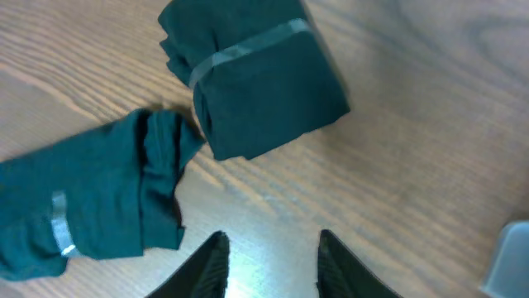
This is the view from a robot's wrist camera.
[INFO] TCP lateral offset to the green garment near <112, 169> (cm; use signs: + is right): -14
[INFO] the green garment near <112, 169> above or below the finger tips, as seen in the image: above
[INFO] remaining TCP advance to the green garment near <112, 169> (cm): 14
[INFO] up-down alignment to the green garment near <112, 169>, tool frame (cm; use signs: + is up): -5
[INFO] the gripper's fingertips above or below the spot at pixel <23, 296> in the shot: above
